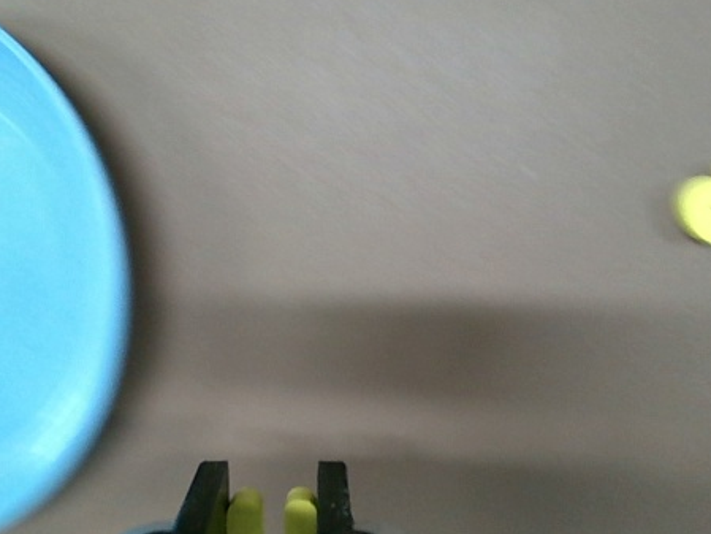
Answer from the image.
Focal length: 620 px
(1) What's the as-the-crow-flies distance from the blue plate near x=35, y=401 to the spot at x=22, y=135? Use centimeters.
Solution: 9.3 cm.
(2) What's the as-the-crow-flies distance from the spot at x=152, y=333 to the spot at x=401, y=404? Use centimeters.
Solution: 9.0 cm.
(3) What's the as-the-crow-flies distance from the spot at x=296, y=349 to the spot at x=681, y=301? Use centimeters.
Solution: 12.2 cm.
(4) What's the as-the-crow-flies distance from the spot at x=46, y=0 to the spot at x=154, y=114? Use centimeters.
Solution: 5.6 cm.
(5) Give me the range from the camera to the spot at x=46, y=0. Use centimeters.
Solution: 20.5 cm.
(6) How far away does the spot at x=296, y=349 sit from the point where this was shot? Use centimeters.
Solution: 20.8 cm.
(7) What's the camera's distance to the blue plate near x=35, y=401? Use centimeters.
Solution: 20.8 cm.
